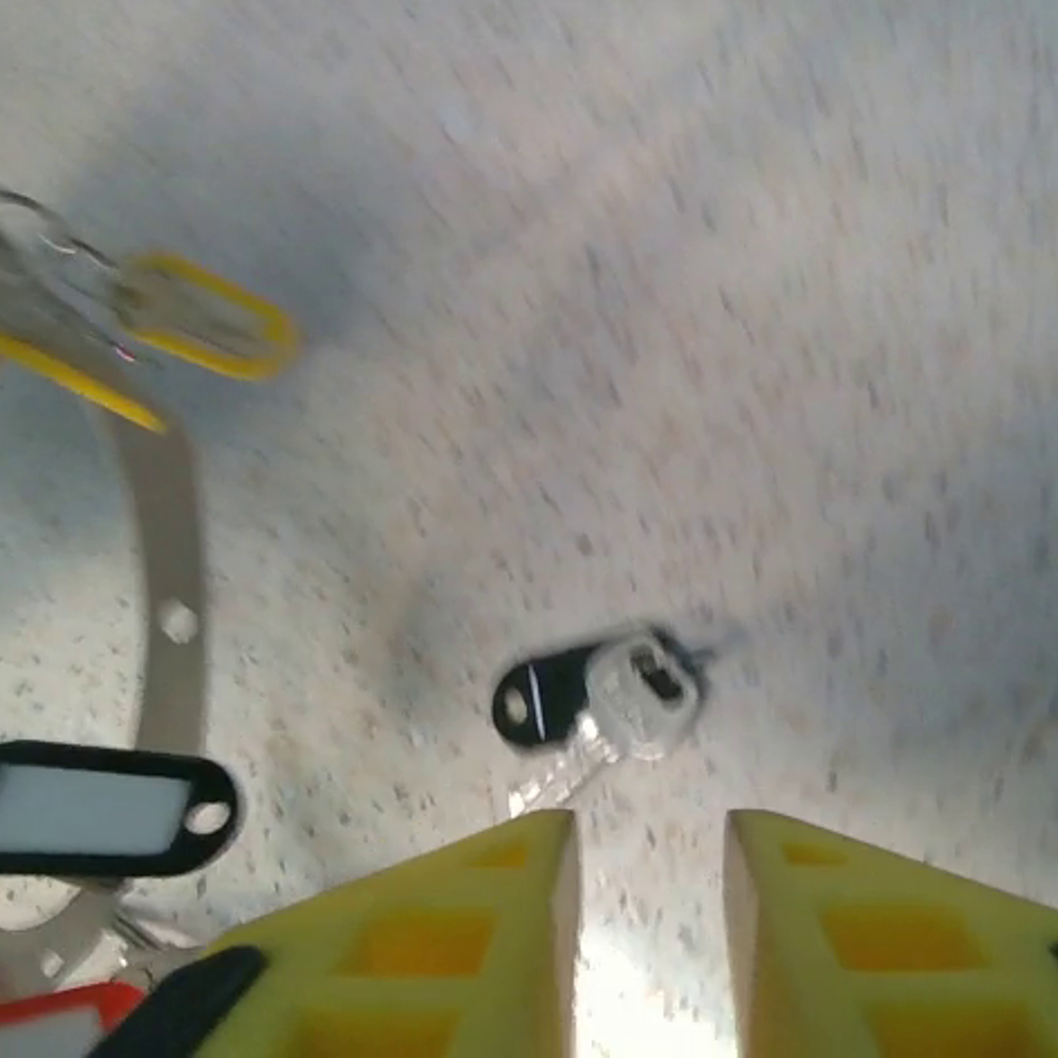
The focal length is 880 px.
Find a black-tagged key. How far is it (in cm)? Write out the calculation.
Pixel: (25, 805)
Opposite edges: (80, 878), (87, 748)
Apparent size = sqrt((87 - 80)^2 + (878 - 748)^2) = 130 px
Physical size ≈ 2.2 cm
Distance from the camera = focal length * physical size / apparent size = 880 * 2.2 / 130 = 14.9 cm
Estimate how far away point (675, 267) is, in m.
0.215
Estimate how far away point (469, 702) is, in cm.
21.0
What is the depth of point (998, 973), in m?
0.061
